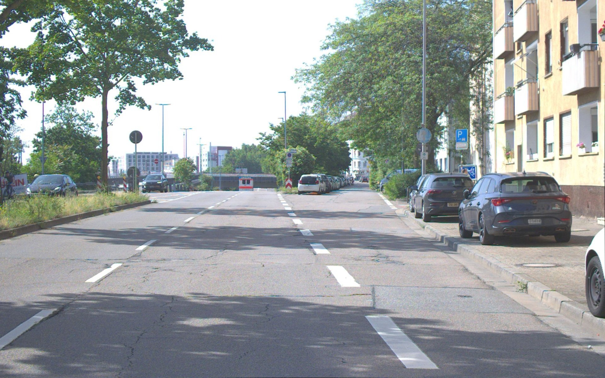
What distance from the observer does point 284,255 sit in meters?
19.7

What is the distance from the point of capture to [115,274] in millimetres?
15448

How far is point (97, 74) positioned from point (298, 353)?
112 ft

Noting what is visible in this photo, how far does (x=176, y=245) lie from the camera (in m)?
21.1

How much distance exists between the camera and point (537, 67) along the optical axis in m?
40.5

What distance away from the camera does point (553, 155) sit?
3709cm

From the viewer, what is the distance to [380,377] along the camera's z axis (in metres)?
8.10

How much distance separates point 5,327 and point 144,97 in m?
35.0

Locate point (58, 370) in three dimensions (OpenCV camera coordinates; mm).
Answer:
(-1816, 1387, 8109)

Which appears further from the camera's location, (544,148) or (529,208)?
(544,148)

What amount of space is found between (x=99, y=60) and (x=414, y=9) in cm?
2487

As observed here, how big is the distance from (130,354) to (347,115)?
170ft

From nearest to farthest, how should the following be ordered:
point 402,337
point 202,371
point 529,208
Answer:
point 202,371 → point 402,337 → point 529,208

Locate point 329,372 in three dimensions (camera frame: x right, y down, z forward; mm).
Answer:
(226, 1438, 8333)

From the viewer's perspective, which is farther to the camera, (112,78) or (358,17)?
(358,17)

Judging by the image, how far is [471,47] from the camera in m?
65.5

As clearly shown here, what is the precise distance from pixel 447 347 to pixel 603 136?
914 inches

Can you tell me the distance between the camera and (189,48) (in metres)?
45.0

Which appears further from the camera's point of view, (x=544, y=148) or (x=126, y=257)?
(x=544, y=148)

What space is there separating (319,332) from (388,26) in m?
51.3

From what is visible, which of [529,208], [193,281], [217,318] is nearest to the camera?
[217,318]

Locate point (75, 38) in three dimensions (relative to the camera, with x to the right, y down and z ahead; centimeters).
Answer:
(-860, -558, 4124)

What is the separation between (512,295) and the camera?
1402cm
